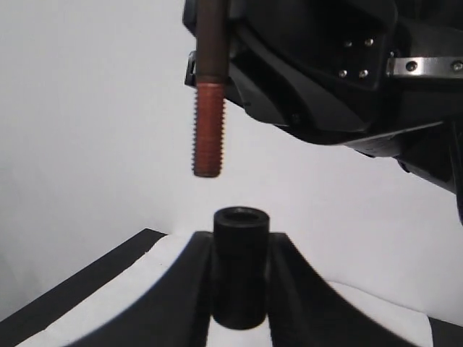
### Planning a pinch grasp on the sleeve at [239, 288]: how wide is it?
15 mm

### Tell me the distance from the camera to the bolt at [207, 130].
93 mm

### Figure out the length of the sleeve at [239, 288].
34 mm

